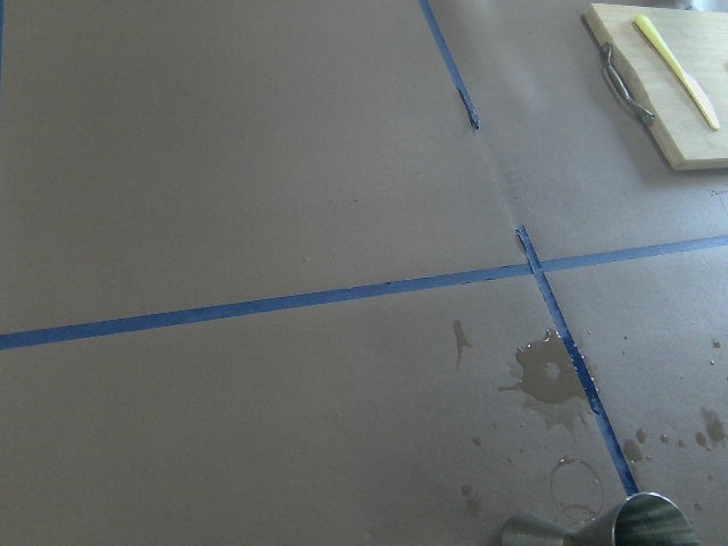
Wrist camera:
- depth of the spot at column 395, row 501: 0.337 m
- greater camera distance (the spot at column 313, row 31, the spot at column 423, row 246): the spot at column 313, row 31
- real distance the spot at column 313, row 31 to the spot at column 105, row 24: 0.184 m
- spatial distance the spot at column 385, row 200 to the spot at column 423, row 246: 0.051 m
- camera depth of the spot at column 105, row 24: 0.453 m
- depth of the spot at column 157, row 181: 0.398 m
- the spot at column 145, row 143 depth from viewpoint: 0.410 m
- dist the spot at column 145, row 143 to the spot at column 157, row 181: 0.036 m
